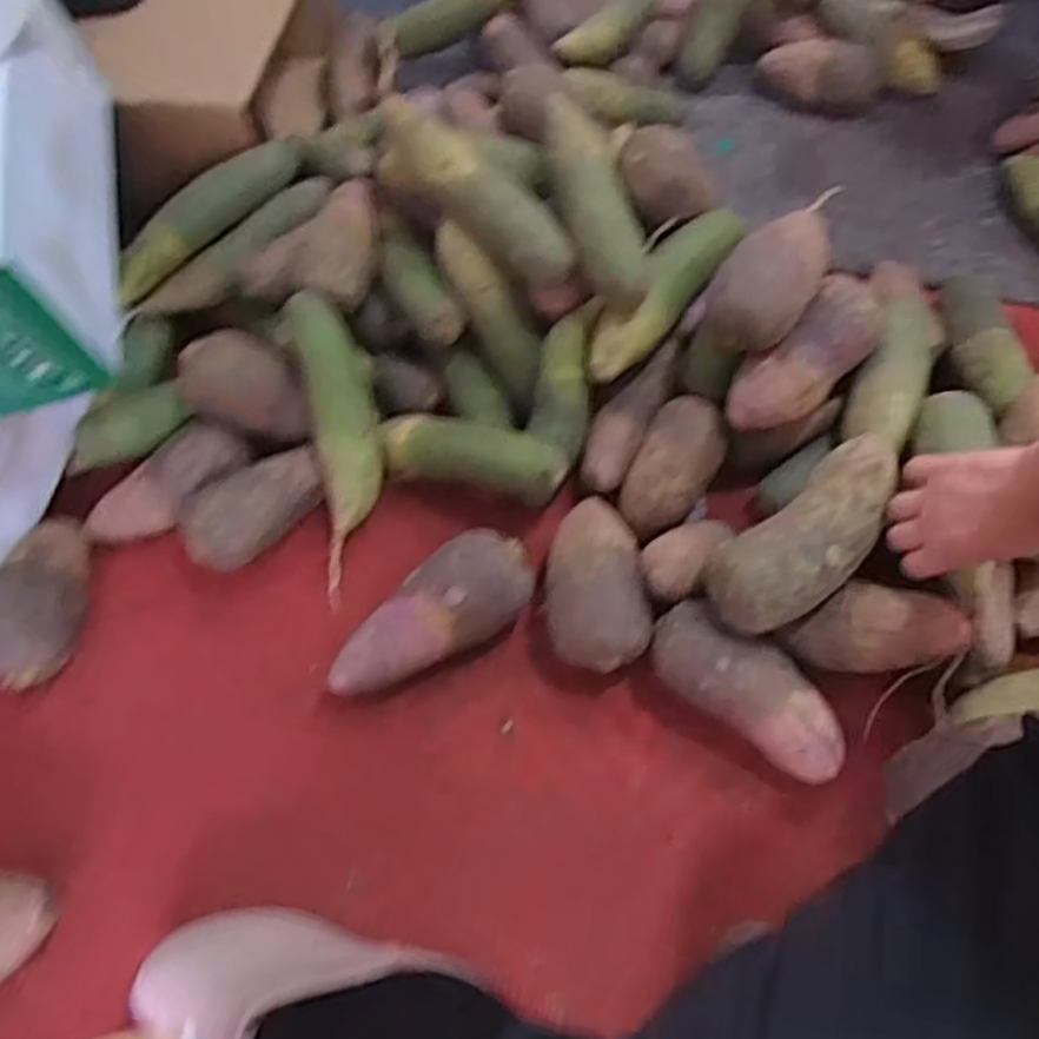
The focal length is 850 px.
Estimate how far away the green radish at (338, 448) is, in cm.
75.0
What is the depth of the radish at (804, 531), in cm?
64.3
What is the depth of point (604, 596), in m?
0.648
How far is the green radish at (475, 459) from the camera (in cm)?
74.5
